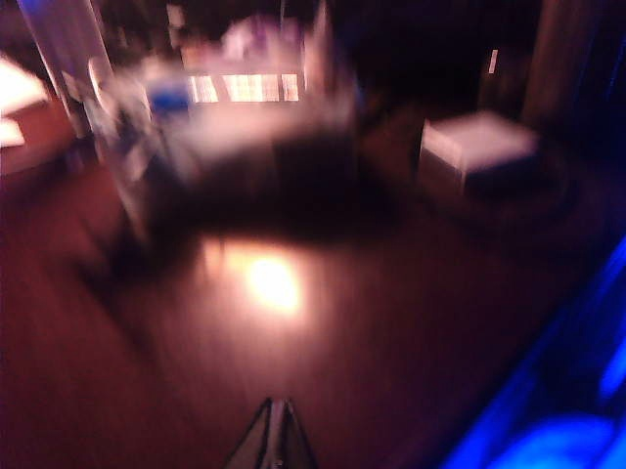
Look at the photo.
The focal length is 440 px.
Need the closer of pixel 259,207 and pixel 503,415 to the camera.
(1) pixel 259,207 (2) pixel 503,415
(2)

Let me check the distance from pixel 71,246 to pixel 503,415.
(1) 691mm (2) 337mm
(2)

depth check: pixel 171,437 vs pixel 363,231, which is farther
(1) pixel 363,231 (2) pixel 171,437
(1)

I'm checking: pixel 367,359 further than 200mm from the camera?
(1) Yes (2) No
(1)

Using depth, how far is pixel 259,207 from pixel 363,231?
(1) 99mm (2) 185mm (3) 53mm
(1)

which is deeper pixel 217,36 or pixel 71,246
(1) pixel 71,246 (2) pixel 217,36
(2)

